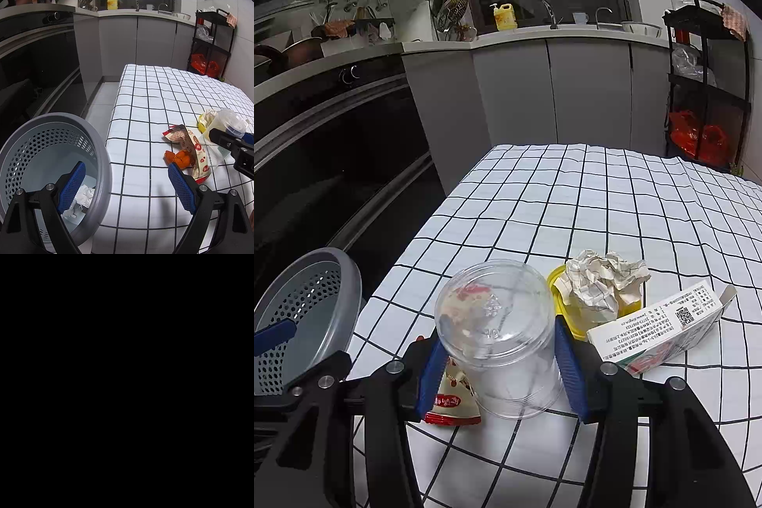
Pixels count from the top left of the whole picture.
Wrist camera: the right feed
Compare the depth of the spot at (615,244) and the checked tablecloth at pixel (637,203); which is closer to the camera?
The spot at (615,244).

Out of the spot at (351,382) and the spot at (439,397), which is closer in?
The spot at (351,382).

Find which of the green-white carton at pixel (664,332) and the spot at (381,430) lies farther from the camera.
The green-white carton at pixel (664,332).

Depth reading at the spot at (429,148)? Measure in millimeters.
738 mm.

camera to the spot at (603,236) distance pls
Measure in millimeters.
248 mm.

